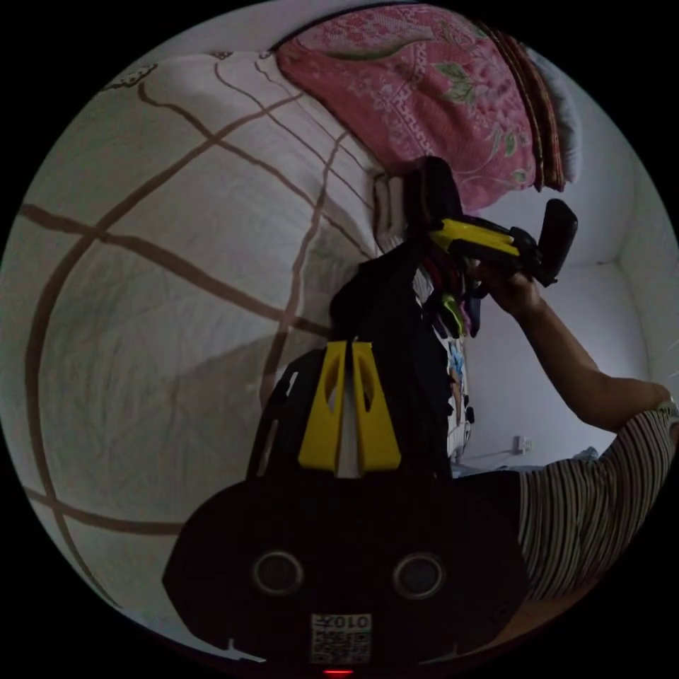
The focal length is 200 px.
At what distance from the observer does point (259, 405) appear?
18.0 centimetres

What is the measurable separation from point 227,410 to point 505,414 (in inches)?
94.27

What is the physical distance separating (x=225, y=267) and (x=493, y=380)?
90.98 inches

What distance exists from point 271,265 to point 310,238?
3.88 inches

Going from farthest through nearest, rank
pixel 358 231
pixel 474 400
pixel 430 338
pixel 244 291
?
pixel 474 400 > pixel 430 338 > pixel 358 231 > pixel 244 291

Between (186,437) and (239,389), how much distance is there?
0.065 metres

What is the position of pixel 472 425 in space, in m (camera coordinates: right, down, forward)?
(1.405, 0.856, 1.792)

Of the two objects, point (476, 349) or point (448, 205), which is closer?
point (448, 205)

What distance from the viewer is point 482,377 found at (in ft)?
5.810

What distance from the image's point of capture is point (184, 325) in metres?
0.132

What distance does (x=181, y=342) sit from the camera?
0.424 feet

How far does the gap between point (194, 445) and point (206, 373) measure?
2.48 inches

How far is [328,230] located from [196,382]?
302mm

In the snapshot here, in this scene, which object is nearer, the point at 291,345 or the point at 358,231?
the point at 291,345

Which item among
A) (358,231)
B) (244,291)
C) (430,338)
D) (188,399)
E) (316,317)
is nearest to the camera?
(188,399)

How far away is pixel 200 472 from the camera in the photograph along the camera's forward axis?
12.2 centimetres

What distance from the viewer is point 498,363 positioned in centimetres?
167.3

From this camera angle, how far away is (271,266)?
209mm

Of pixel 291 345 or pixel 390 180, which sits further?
pixel 390 180

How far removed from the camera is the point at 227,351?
0.163 m

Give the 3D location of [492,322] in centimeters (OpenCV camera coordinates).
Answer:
(154.6, -24.5, 170.1)

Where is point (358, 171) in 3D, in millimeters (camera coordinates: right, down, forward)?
(52, -570, 496)

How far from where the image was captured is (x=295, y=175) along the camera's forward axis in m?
0.259
